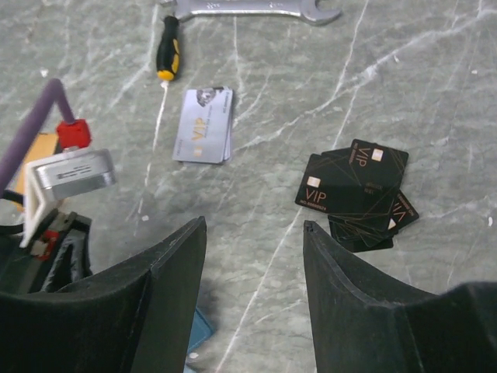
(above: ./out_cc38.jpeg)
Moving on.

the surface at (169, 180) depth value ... 36.6 centimeters
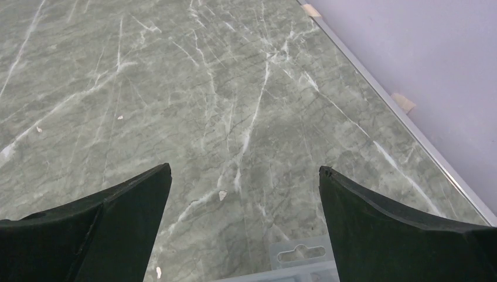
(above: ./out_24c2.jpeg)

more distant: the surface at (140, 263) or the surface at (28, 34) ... the surface at (28, 34)
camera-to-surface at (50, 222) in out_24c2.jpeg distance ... 6.6 centimeters
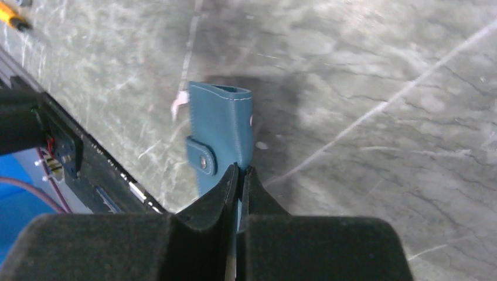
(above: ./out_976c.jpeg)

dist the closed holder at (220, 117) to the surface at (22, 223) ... 49.2 centimeters
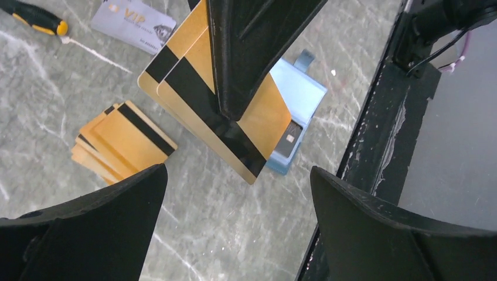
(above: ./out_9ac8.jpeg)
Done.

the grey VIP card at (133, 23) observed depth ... 32.9 centimeters
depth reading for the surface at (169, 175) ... 32.7 centimeters
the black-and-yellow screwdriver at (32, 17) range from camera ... 28.2 centimeters
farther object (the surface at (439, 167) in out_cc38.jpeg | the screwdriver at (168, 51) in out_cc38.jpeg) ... the screwdriver at (168, 51) in out_cc38.jpeg
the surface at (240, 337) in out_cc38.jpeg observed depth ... 30.4 centimeters
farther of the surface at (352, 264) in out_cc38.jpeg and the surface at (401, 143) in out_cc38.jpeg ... the surface at (401, 143) in out_cc38.jpeg
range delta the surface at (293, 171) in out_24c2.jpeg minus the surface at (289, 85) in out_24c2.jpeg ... -5.4 centimeters
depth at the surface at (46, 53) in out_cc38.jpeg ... 46.2 centimeters
